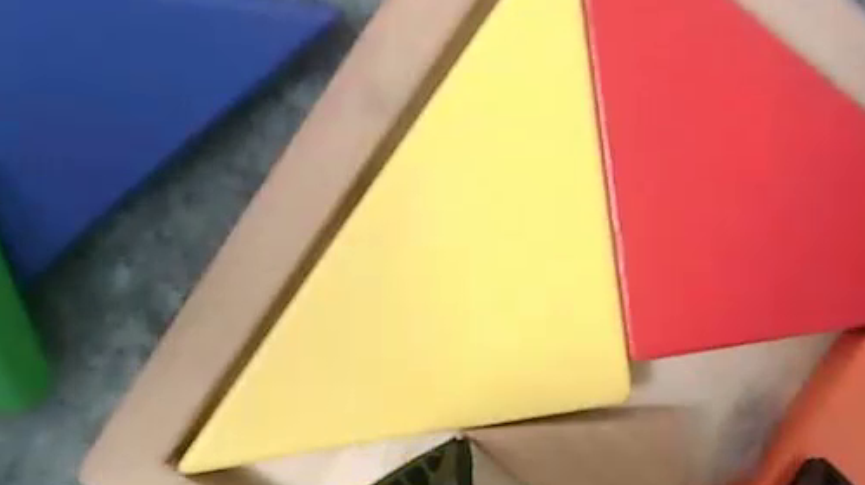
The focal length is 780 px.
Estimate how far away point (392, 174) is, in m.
0.116
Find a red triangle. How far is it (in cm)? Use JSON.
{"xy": [779, 217], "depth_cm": 11.7}
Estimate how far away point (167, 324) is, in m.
0.124
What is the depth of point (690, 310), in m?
0.120
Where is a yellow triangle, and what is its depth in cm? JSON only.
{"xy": [458, 307], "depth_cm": 12.0}
